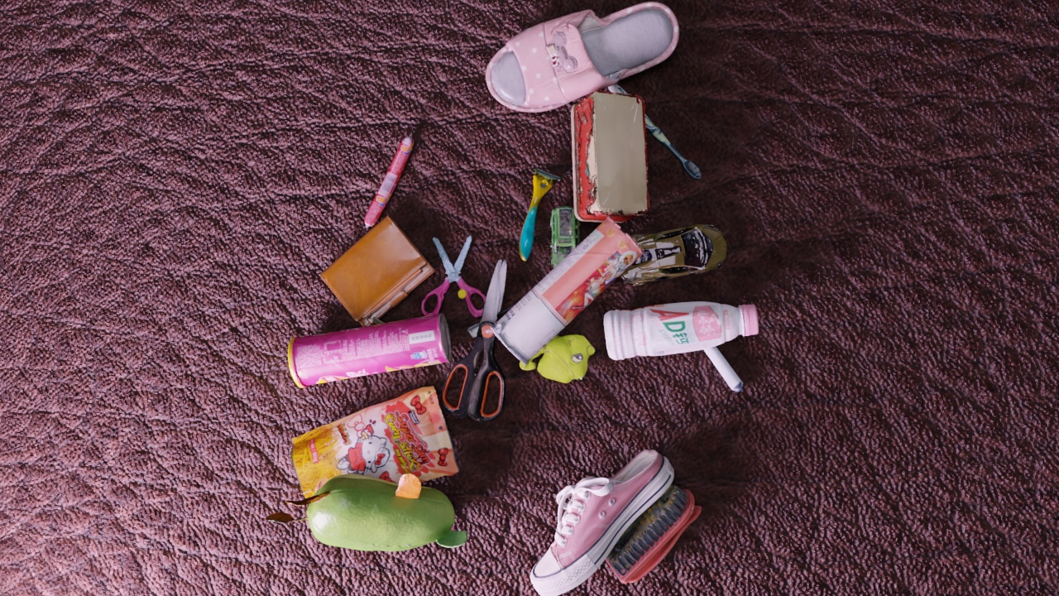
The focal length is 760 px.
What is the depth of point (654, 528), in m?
0.975
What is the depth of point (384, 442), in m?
1.004
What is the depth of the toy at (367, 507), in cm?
97.8
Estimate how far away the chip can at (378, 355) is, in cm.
104.3
